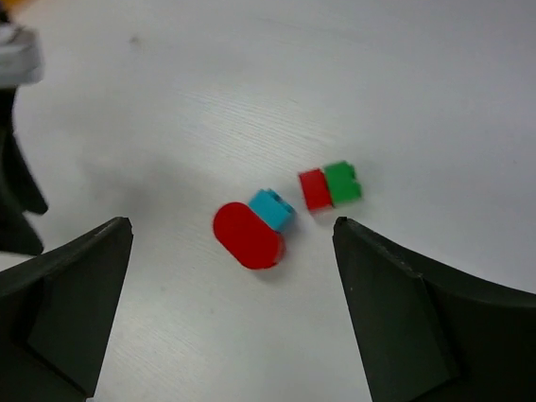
In a horizontally flipped copy of this photo, which side of the red half-round would the green brick @ (343,186) be on: left or right?
Answer:
left
If the green brick @ (343,186) is dragged toward the red half-round, which side of the green brick @ (343,186) leads, left or right?
Answer:
left
